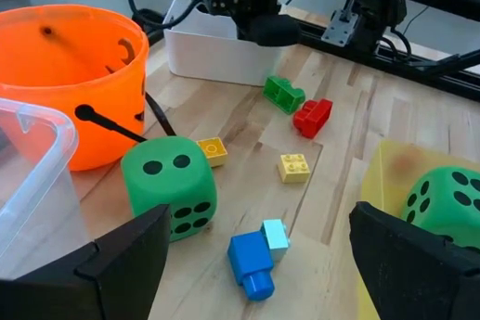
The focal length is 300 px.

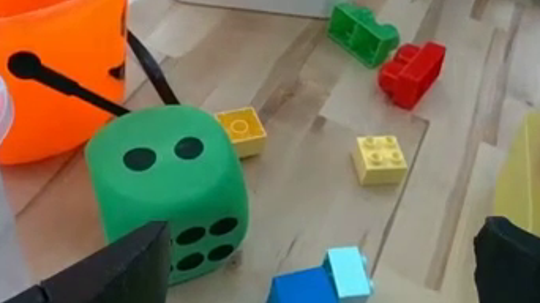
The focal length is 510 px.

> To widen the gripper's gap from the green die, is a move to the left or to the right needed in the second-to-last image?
right
